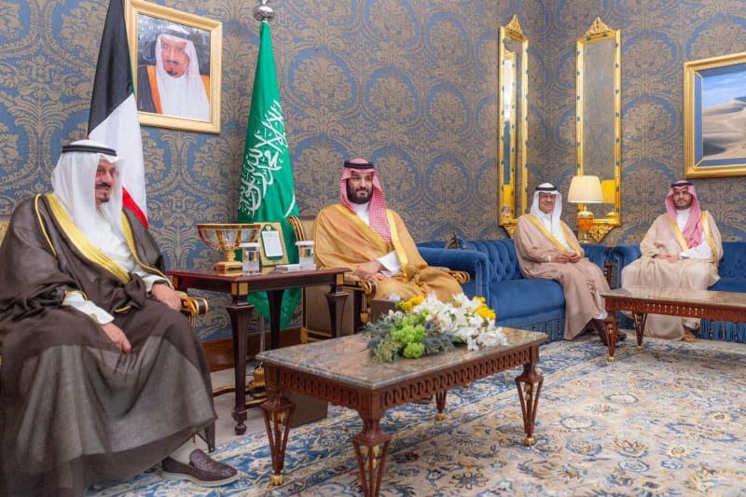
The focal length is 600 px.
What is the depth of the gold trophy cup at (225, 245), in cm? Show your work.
Opposite edges: (197, 228), (261, 228)
True span ≈ 37.9 cm
Apparent span = 261 − 197 = 64 px
Distance = focal length × true span ÷ apparent span = 600 × 37.9 ÷ 64 = 355.3 cm
